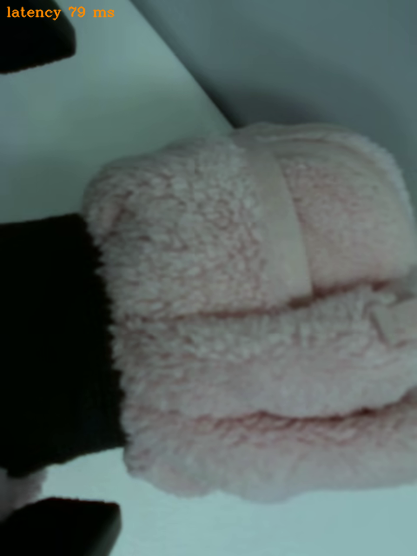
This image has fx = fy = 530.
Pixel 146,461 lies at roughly 110 millimeters from the camera.
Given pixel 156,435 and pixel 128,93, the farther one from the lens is pixel 128,93.
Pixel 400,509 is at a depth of 197 millimeters.
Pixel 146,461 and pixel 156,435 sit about 9 millimeters from each other.
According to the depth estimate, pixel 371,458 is 110 millimeters from the camera.
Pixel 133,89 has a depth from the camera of 183 millimeters.
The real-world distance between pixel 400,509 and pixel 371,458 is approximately 105 millimeters.
